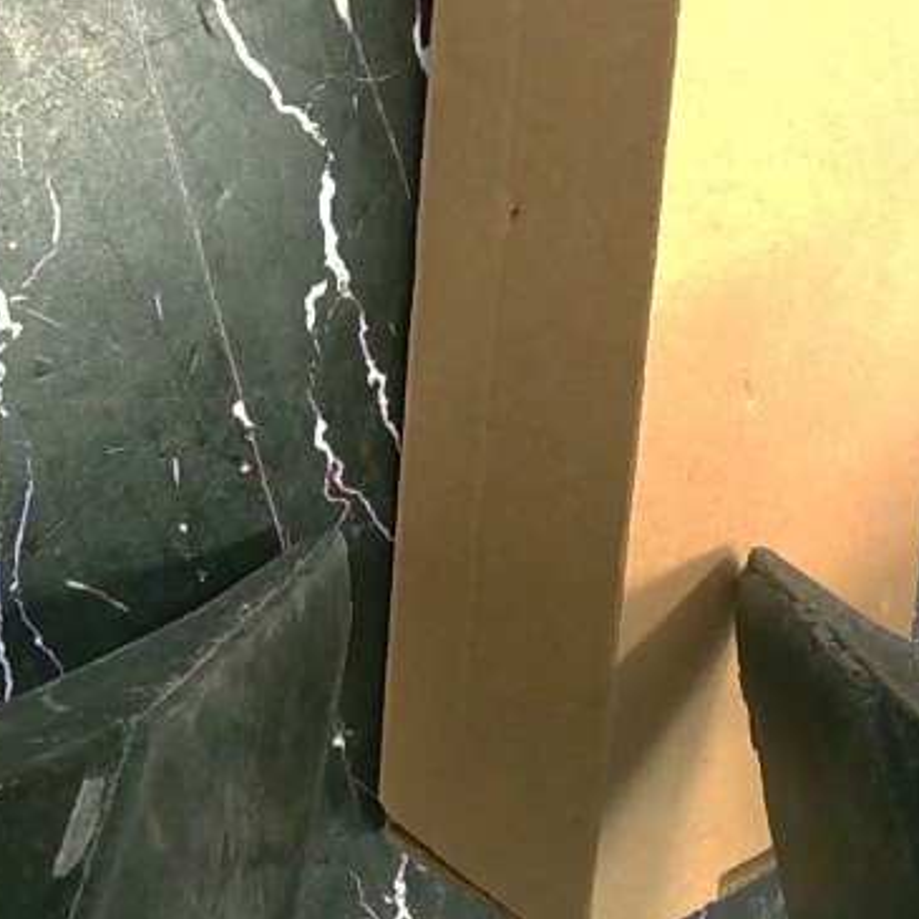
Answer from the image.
Q: The brown cardboard box located at [708, 44] closer than 200 mm to the fingertips? (yes/no)
A: Yes
